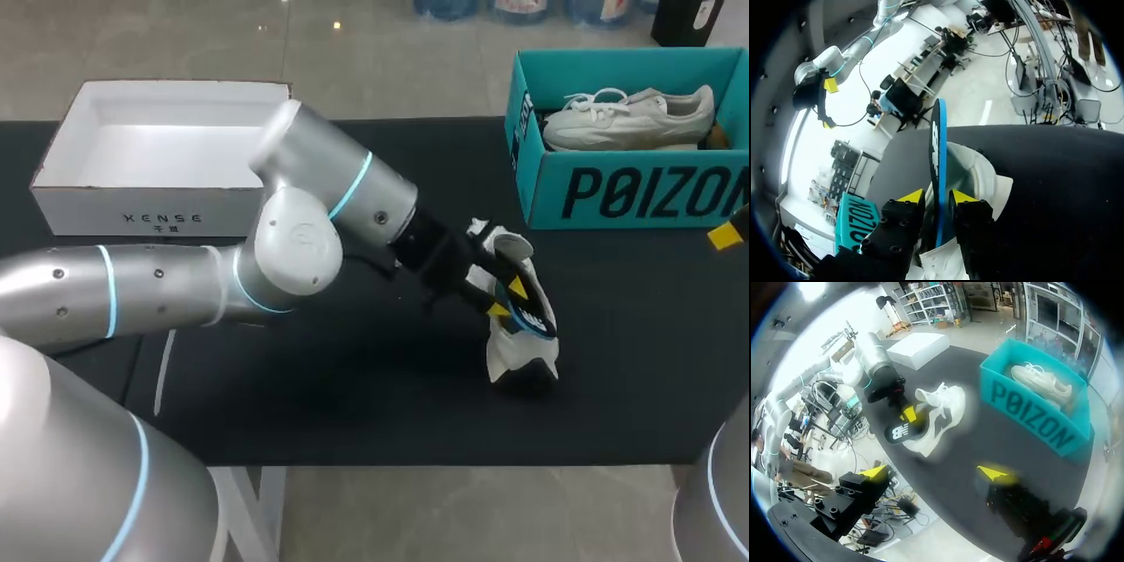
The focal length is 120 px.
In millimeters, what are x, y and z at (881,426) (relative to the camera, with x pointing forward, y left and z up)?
(539, 241, -15)

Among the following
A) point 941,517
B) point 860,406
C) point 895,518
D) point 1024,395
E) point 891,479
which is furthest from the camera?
point 860,406

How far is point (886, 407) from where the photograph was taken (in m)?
0.59

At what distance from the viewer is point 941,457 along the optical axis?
1.287ft

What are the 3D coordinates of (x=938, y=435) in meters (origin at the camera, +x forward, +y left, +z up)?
(0.380, -0.013, -0.035)

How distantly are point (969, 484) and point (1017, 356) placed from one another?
1.841ft

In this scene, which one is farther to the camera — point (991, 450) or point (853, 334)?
point (853, 334)

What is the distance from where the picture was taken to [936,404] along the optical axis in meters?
0.35

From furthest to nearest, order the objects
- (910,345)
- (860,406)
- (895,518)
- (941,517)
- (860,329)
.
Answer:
(860,329) > (860,406) > (895,518) > (910,345) > (941,517)

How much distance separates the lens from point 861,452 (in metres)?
1.51

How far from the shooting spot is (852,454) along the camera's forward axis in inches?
61.35

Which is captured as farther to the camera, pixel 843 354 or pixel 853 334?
pixel 843 354

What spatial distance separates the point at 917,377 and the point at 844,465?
1.87m

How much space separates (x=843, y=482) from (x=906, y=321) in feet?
18.27

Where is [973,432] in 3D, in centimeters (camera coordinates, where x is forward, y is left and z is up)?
(39.6, -13.3, -3.1)

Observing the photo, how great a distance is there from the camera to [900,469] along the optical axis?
0.41 metres

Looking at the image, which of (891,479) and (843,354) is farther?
(843,354)

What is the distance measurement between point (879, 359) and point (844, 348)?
422.8cm

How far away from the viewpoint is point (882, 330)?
3.28m

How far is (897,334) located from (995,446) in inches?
202.18

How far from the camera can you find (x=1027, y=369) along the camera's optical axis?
1.163ft

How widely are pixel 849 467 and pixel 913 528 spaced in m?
1.31

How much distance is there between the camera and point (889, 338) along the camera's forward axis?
3.75 meters
